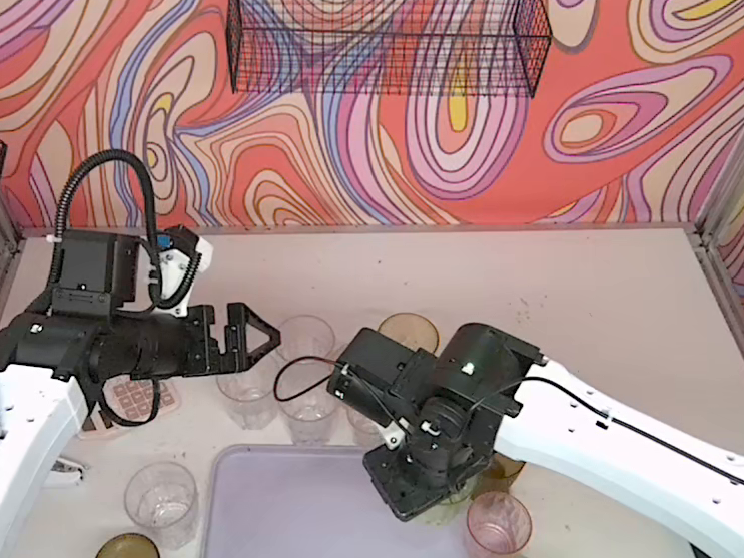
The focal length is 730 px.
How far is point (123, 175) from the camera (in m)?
1.191
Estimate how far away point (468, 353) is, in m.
0.524
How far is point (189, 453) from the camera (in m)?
0.978
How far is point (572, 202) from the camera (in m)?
1.245
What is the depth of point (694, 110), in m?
1.104
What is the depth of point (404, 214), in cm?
126.4
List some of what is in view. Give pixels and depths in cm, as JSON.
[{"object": "pink transparent cup", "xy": [500, 522], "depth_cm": 89.1}, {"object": "small white clip", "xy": [68, 474], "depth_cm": 93.5}, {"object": "clear cup near tray", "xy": [162, 497], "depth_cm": 91.6}]
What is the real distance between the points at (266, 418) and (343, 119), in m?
0.465
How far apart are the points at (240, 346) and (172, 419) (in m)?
0.361
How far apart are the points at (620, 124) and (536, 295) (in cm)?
28.9
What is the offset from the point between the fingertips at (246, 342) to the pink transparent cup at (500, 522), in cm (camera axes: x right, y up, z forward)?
29.6, -22.4, 10.6
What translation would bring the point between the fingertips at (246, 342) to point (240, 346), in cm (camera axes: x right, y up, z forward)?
0.5, 0.1, -9.5
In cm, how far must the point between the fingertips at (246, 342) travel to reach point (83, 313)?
21.6
